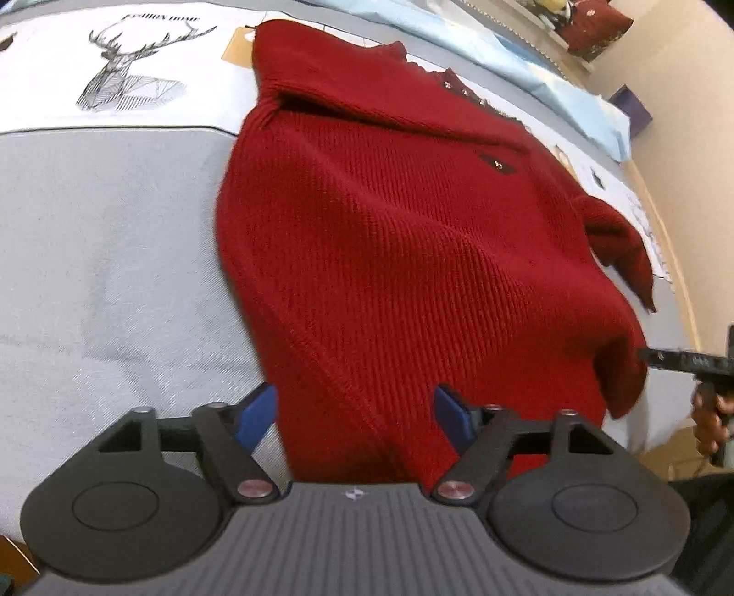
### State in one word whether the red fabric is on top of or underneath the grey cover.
On

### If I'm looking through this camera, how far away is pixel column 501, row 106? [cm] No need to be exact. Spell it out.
Fifty-two centimetres.

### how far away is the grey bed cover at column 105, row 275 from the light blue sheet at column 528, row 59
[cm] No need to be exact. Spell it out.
One hundred seventeen centimetres.

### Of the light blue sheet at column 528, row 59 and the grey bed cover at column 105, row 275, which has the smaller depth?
The grey bed cover.

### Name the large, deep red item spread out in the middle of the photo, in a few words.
a ribbed knitted garment or blanket

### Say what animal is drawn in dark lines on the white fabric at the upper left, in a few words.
a deer with antlers

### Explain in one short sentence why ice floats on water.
Ice floats because it is less dense than liquid water.

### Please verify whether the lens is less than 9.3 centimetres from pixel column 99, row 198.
No.

